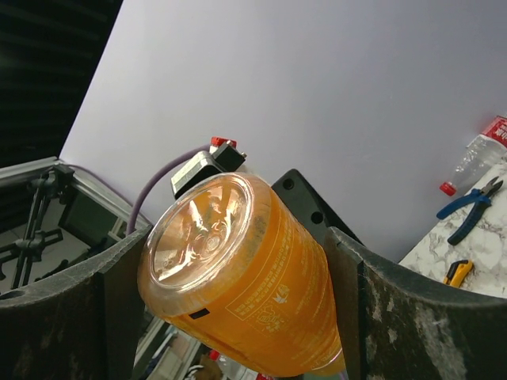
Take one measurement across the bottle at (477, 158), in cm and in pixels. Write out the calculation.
True size: about 5.9 cm
Edges: (467, 148), (488, 169)
Size in pixels = sqrt((488 - 467)^2 + (169 - 148)^2) = 30 px
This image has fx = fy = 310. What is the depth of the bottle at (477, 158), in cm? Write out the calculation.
Distance from the camera = focal length * true size / size in pixels = 310 * 5.9 / 30 = 61.0 cm
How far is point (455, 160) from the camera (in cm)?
69.6
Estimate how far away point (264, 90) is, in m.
0.732
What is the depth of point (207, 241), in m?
0.111
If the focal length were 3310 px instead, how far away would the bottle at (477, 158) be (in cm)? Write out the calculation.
Distance from the camera = focal length * true size / size in pixels = 3310 * 5.9 / 30 = 651.0 cm
